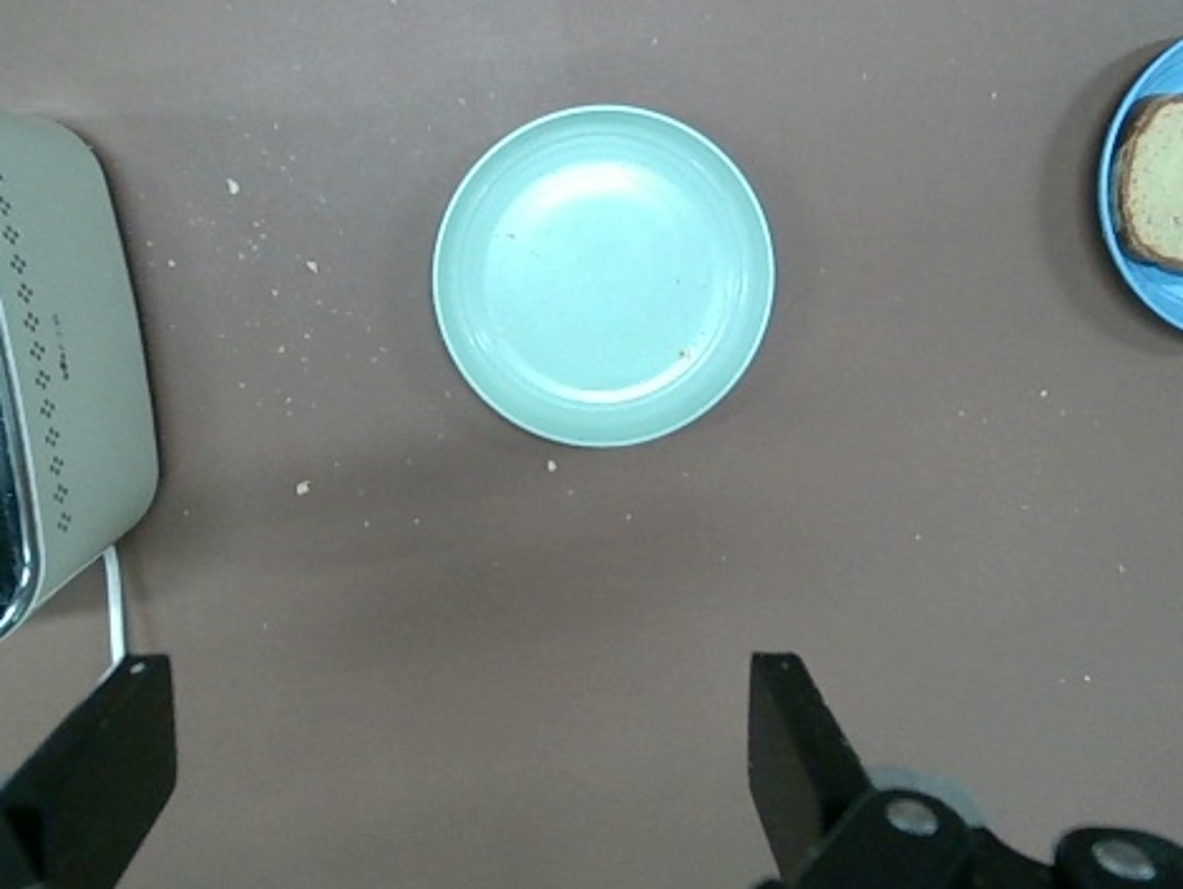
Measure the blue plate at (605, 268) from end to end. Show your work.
Real size ≈ 20.0 cm
Edge pixels: (434, 275), (773, 275)
Apparent size = 773 - 434 = 339 px
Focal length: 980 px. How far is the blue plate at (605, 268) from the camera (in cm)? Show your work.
Distance from the camera = focal length · real size / apparent size = 980 · 20.0 / 339 = 57.8 cm
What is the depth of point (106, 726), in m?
0.127
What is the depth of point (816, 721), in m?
0.126
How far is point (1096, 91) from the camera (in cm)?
59.3
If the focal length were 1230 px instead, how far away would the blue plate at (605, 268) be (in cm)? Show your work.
Distance from the camera = focal length · real size / apparent size = 1230 · 20.0 / 339 = 72.6 cm
